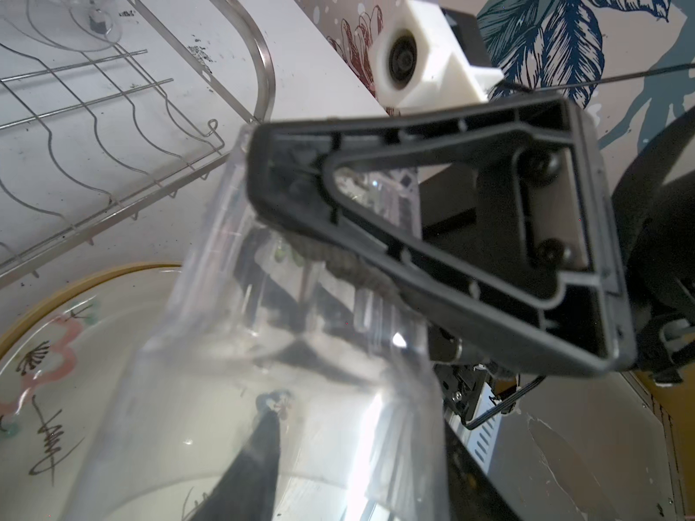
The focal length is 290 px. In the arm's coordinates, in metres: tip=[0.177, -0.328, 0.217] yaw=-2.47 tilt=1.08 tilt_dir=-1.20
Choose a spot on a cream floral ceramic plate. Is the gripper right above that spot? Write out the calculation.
Cream floral ceramic plate: at (37, 411)
Going straight down, the gripper lands at: (229, 436)
Error right in the image ≈ -0.120 m
Error up in the image ≈ 0.013 m
Image right, in the arm's axes = (cos(yaw), sin(yaw)) = (cos(-2.47), sin(-2.47)) = (-0.783, -0.622)
Image up, in the arm's axes = (-sin(yaw), cos(yaw)) = (0.622, -0.783)
Move = error right · image right + error up · image up = -0.120 · (-0.783, -0.622) + 0.013 · (0.622, -0.783) = (0.102, 0.064) m
New position = tip + move = (0.177, -0.328) + (0.102, 0.064) = (0.279, -0.264) m
Length of the move = √(0.102² + 0.064²) = 0.120 m
Lined up (within 0.02 m)? 0.120 ≥ 0.02, so no
